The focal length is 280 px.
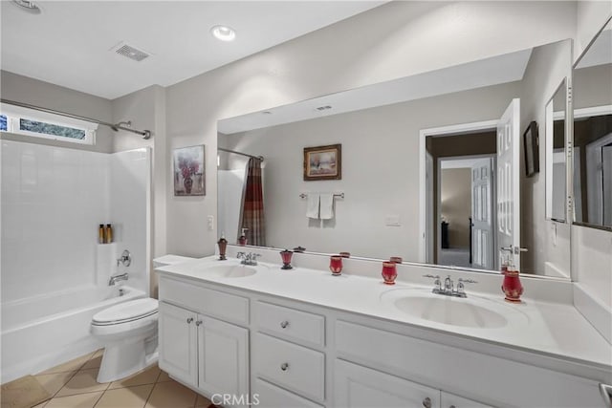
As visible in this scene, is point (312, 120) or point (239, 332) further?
point (312, 120)

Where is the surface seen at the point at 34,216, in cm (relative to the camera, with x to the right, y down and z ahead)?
(-247, 11, 255)

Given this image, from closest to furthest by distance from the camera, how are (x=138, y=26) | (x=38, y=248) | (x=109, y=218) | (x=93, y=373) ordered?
1. (x=138, y=26)
2. (x=93, y=373)
3. (x=38, y=248)
4. (x=109, y=218)

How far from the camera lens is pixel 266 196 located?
2137 millimetres

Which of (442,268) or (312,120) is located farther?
(312,120)

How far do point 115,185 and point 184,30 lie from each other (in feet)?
6.43

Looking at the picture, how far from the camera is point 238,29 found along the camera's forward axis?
186 cm

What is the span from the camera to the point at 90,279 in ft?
9.56

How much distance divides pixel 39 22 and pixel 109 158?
1.52m

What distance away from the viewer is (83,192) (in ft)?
9.46

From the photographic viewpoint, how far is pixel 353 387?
1.16 meters

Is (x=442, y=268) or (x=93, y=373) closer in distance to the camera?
(x=442, y=268)

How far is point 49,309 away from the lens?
8.50 feet

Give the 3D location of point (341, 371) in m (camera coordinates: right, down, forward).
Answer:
(0.15, 0.71, 1.19)

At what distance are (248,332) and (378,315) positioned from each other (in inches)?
29.1

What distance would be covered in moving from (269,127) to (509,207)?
1.59m

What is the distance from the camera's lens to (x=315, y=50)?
1862 millimetres

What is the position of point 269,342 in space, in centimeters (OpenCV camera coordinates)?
(-18, 69, 140)

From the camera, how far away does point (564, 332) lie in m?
0.96

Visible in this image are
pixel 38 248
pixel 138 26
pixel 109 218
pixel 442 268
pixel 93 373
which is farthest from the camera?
pixel 109 218

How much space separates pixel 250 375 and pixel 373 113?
164cm

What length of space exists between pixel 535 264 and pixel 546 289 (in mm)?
113

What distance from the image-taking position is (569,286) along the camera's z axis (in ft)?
3.96
